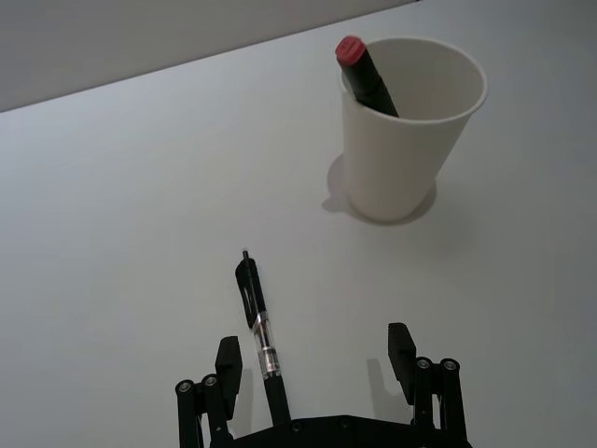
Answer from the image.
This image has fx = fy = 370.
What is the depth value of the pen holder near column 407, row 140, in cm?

I'd say 23.7 cm.

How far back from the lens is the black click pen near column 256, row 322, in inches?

Maybe 11.3 in.

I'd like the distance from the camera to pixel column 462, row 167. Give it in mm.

Around 377 mm.

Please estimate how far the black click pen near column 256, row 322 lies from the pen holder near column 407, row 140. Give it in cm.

Straight line: 17.4 cm.

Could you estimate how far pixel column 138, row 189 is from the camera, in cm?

Somewhere near 35.0 cm.

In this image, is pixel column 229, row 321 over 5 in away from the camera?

yes

